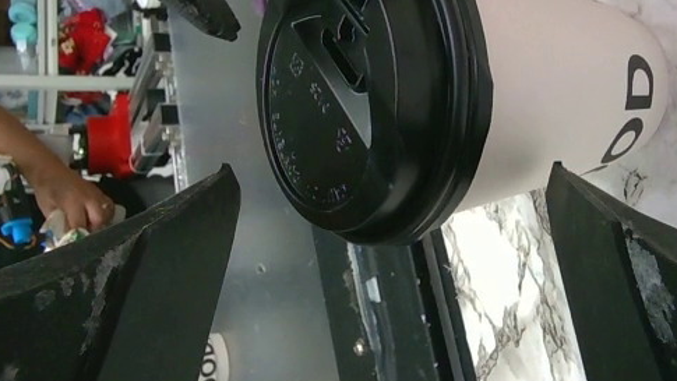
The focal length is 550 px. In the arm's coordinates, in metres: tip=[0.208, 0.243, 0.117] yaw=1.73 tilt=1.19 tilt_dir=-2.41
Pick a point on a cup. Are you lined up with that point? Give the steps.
Cup: pixel (429, 77)
Spot straight below the gripper: (390, 186)
Gap right in the image ≈ 0.030 m
Gap up in the image ≈ 0.027 m
Image right, in the arm's axes = (cos(yaw), sin(yaw)) = (cos(1.73), sin(1.73)) = (-0.159, 0.987)
Image up, in the arm's axes = (-sin(yaw), cos(yaw)) = (-0.987, -0.159)
Move = gap right * image right + gap up * image up = 0.030 * (-0.159, 0.987) + 0.027 * (-0.987, -0.159) = (-0.031, 0.025) m
Goal = tip + move = (0.208, 0.243) + (-0.031, 0.025) = (0.177, 0.268) m
Length of the move = sqrt((-0.031)^2 + 0.025^2) = 0.040 m
Lined up (within 0.02 m)? 0.040 >= 0.02, so no
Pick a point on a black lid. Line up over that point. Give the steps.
Black lid: pixel (376, 84)
Spot straight below the gripper: (390, 186)
Gap right in the image ≈ 0.019 m, ignoring height (the point only appears left of the landing spot because of the viewpoint)
Gap up in the image ≈ 0.025 m
Image right, in the arm's axes = (cos(yaw), sin(yaw)) = (cos(1.73), sin(1.73)) = (-0.159, 0.987)
Image up, in the arm's axes = (-sin(yaw), cos(yaw)) = (-0.987, -0.159)
Move = gap right * image right + gap up * image up = 0.019 * (-0.159, 0.987) + 0.025 * (-0.987, -0.159) = (-0.028, 0.015) m
Goal = tip + move = (0.208, 0.243) + (-0.028, 0.015) = (0.180, 0.258) m
Length of the move = sqrt((-0.028)^2 + 0.015^2) = 0.032 m
Lined up before moving (within 0.02 m)? 0.032 >= 0.02, so no
